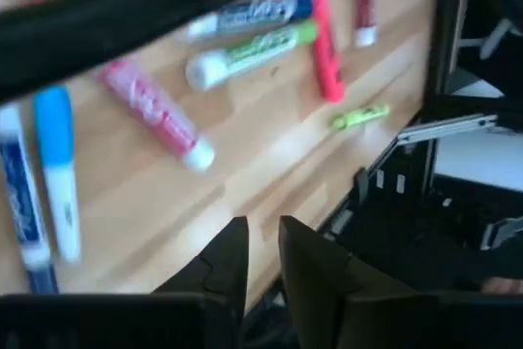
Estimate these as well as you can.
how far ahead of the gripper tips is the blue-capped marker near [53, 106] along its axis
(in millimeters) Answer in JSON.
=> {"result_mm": 34}
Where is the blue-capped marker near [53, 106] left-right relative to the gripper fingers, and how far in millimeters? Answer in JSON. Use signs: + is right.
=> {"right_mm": -86}
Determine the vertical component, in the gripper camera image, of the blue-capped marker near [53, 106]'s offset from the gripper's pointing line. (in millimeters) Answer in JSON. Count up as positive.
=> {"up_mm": 39}
